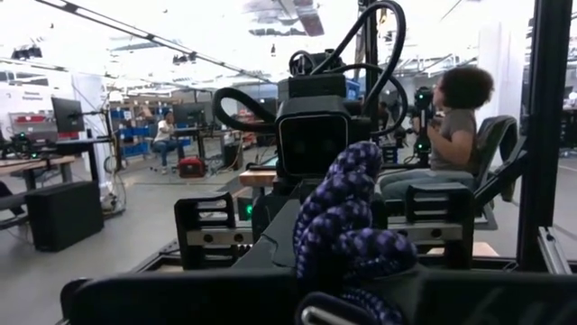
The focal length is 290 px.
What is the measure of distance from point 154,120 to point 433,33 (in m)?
4.86

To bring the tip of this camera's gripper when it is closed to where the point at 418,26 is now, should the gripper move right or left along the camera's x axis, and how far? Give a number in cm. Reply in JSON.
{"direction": "right", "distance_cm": 186.9}

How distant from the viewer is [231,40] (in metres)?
5.01

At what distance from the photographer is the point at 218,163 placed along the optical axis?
18.832ft

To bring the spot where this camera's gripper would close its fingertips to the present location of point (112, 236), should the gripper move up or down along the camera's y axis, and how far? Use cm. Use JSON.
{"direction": "down", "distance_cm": 71.2}

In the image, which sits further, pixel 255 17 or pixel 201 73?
pixel 201 73

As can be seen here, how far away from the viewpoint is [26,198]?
2638 mm

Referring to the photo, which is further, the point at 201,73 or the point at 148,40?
the point at 201,73

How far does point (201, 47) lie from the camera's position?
5021 millimetres

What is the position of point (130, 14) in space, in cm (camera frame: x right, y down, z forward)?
(-228.0, -213.1, 411.3)

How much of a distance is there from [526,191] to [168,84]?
553.7 cm

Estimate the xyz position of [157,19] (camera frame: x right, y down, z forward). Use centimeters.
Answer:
(-200.3, -218.5, 435.5)

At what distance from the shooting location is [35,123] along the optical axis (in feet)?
11.46

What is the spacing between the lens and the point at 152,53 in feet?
15.86

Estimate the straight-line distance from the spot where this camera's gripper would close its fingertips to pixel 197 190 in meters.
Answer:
4.59

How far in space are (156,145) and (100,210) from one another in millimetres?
2435

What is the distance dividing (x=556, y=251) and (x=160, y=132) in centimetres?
570.2

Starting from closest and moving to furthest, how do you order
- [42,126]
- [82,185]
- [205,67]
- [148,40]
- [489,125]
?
[489,125]
[82,185]
[42,126]
[148,40]
[205,67]

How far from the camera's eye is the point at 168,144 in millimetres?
5479

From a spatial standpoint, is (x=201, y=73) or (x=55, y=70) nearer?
(x=55, y=70)

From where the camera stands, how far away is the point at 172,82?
16.838 feet

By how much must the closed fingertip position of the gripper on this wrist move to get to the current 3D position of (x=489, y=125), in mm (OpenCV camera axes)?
(1235, -267, 1694)

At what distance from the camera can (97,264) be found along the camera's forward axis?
2.41 m

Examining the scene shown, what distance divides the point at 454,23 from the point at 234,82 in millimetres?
3616

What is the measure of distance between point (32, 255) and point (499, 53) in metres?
5.84

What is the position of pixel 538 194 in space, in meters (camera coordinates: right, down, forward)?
(0.402, 0.048, 0.467)

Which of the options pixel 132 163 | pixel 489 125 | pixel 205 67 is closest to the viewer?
pixel 489 125
